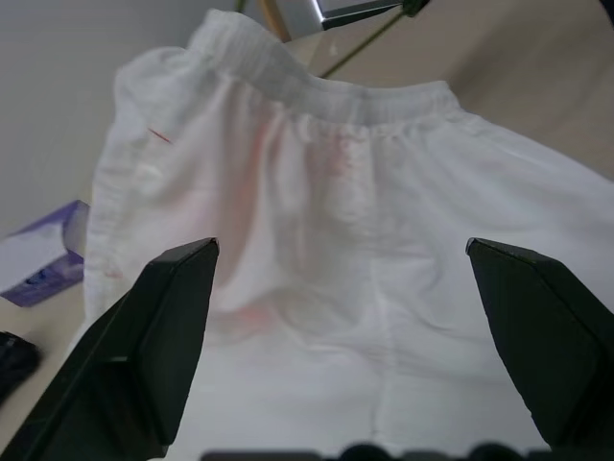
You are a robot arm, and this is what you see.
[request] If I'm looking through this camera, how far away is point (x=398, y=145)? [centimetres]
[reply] 35.6
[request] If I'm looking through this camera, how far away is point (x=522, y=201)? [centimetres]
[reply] 28.2
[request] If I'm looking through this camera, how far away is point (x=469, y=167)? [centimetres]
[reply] 31.9
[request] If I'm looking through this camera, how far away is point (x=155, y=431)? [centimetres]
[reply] 6.8
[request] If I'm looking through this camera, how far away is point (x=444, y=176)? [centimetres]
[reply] 32.3
